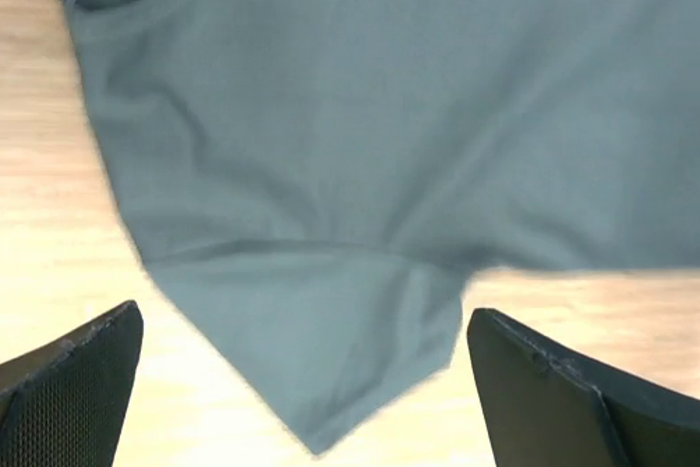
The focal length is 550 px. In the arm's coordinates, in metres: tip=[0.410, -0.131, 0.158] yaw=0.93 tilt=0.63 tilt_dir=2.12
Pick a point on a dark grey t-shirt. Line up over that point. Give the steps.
Dark grey t-shirt: pixel (353, 110)
Going straight down, the gripper lands at: (238, 206)
Gap right in the image ≈ 0.062 m
Gap up in the image ≈ 0.047 m
Image right, in the arm's axes = (cos(yaw), sin(yaw)) = (cos(0.93), sin(0.93)) = (0.598, 0.802)
Image up, in the arm's axes = (-sin(yaw), cos(yaw)) = (-0.802, 0.598)
Move = gap right * image right + gap up * image up = 0.062 * (0.598, 0.802) + 0.047 * (-0.802, 0.598) = (-0.001, 0.078) m
Goal = tip + move = (0.410, -0.131) + (-0.001, 0.078) = (0.409, -0.053) m
Distance to move = sqrt((-0.001)^2 + 0.078^2) = 0.078 m
Already lined up (within 0.02 m)? 0.078 >= 0.02, so no
